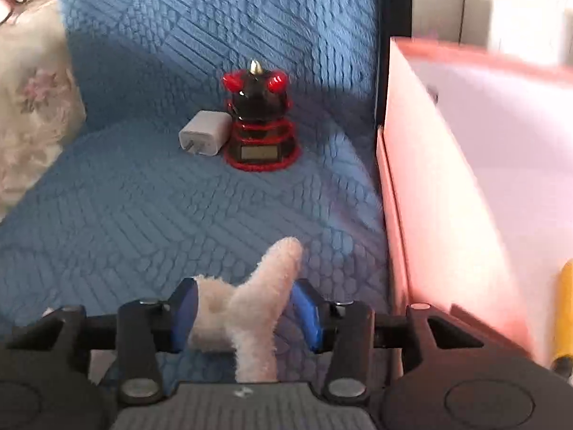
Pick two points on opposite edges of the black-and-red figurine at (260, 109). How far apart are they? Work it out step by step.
Real span ≈ 9.9 cm
Edges: (259, 63), (262, 170)
Apparent span = √((262 - 259)² + (170 - 63)²) = 107 px
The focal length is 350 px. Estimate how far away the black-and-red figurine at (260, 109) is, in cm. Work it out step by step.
Distance = focal length × real span / apparent span = 350 × 9.9 / 107 = 32.4 cm
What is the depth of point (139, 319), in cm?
8.2
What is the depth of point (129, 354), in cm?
6.6
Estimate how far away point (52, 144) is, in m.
0.376
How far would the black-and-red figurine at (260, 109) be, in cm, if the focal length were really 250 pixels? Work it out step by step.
Distance = focal length × real span / apparent span = 250 × 9.9 / 107 = 23.1 cm
